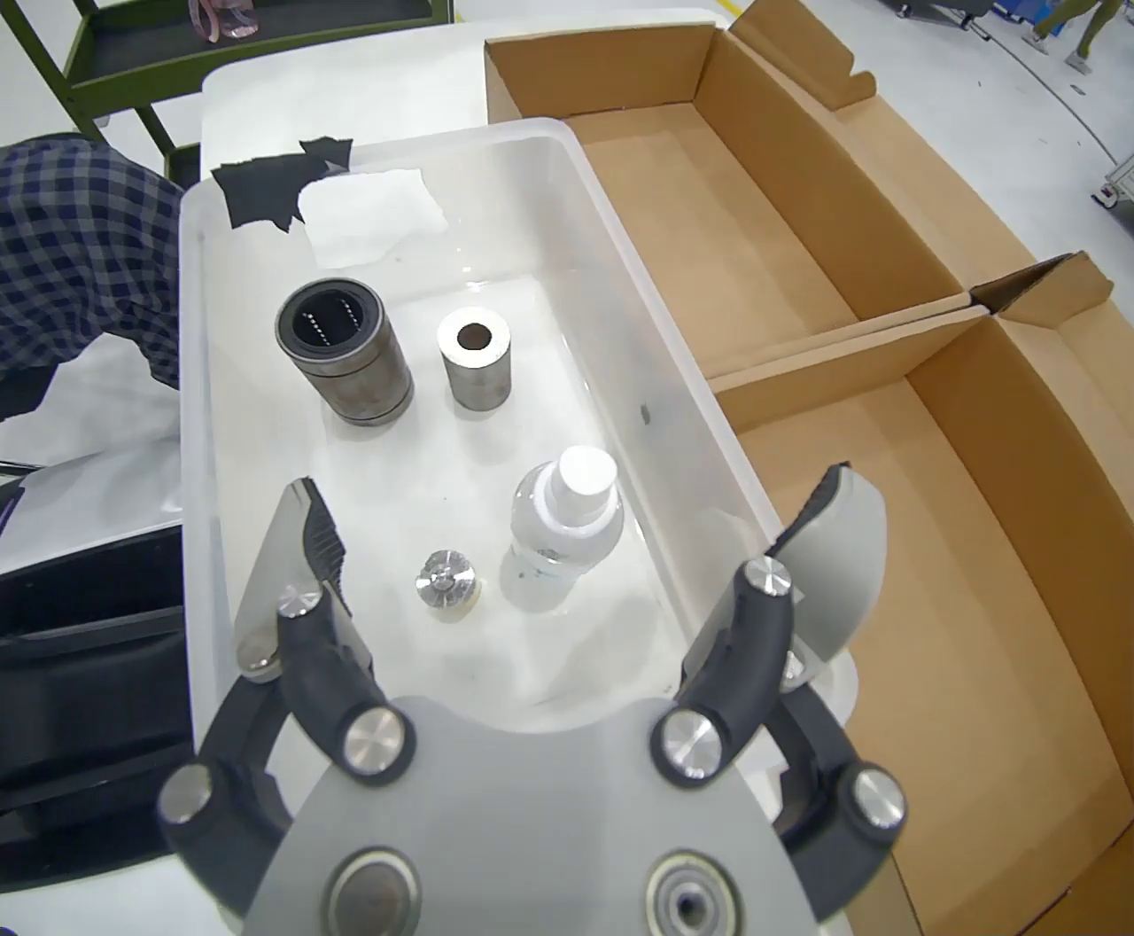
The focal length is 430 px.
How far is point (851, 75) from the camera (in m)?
0.412
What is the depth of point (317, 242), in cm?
23.7
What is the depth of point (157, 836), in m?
0.379
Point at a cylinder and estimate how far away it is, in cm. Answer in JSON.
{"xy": [332, 326], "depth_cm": 22.9}
